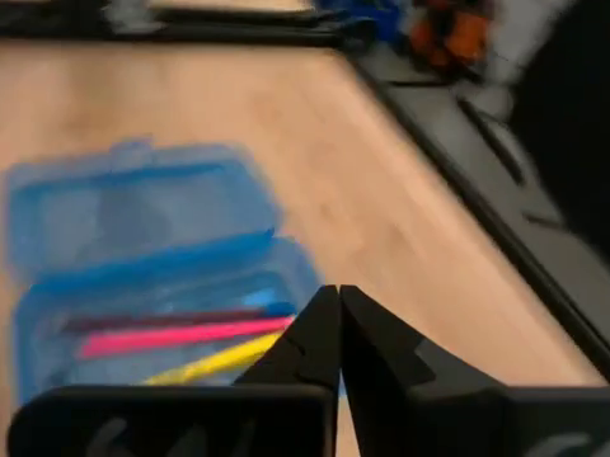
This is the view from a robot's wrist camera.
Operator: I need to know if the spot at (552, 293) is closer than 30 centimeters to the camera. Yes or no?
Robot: no
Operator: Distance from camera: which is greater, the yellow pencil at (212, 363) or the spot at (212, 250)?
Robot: The farther one is the spot at (212, 250).
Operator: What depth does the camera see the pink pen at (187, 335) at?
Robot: Depth: 31.2 centimeters.
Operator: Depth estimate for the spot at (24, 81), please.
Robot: It's about 43.2 centimeters away.
